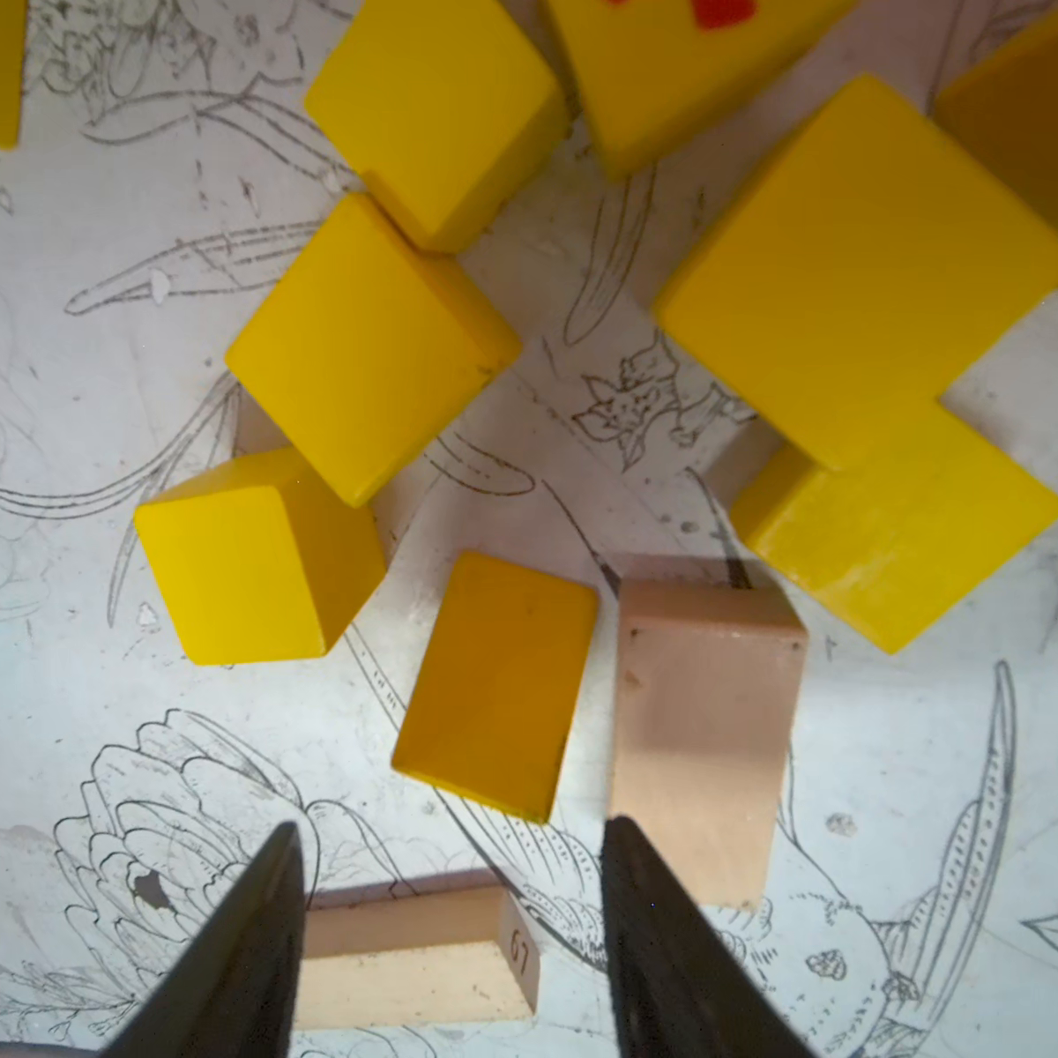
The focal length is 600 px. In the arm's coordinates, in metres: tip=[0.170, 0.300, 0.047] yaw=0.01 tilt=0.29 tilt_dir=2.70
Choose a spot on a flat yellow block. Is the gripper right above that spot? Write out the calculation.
Flat yellow block: at (496, 682)
Spot straight below the gripper: (472, 801)
Error right in the image ≈ 0.002 m
Error up in the image ≈ 0.015 m
Image right, in the arm's axes = (cos(yaw), sin(yaw)) = (cos(0.01), sin(0.01)) = (1.000, 0.010)
Image up, in the arm's axes = (-sin(yaw), cos(yaw)) = (-0.010, 1.000)
Move = error right * image right + error up * image up = 0.002 * (1.000, 0.010) + 0.015 * (-0.010, 1.000) = (0.002, 0.015) m
Goal = tip + move = (0.170, 0.300) + (0.002, 0.015) = (0.172, 0.315) m
Length of the move = sqrt(0.002^2 + 0.015^2) = 0.015 m
Lined up (within 0.02 m)? 0.015 < 0.02, so yes
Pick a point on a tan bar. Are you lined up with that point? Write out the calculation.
Tan bar: at (408, 954)
Spot straight below the gripper: (472, 801)
Error right in the image ≈ -0.019 m
Error up in the image ≈ -0.063 m
Image right, in the arm's axes = (cos(yaw), sin(yaw)) = (cos(0.01), sin(0.01)) = (1.000, 0.010)
Image up, in the arm's axes = (-sin(yaw), cos(yaw)) = (-0.010, 1.000)
Move = error right * image right + error up * image up = -0.019 * (1.000, 0.010) + (-0.063) * (-0.010, 1.000) = (-0.018, -0.063) m
Goal = tip + move = (0.170, 0.300) + (-0.018, -0.063) = (0.152, 0.237) m
Length of the move = sqrt((-0.018)^2 + (-0.063)^2) = 0.066 m
Lined up (within 0.02 m)? 0.066 >= 0.02, so no
